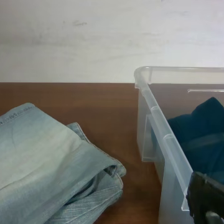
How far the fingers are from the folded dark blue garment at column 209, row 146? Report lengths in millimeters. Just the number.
223
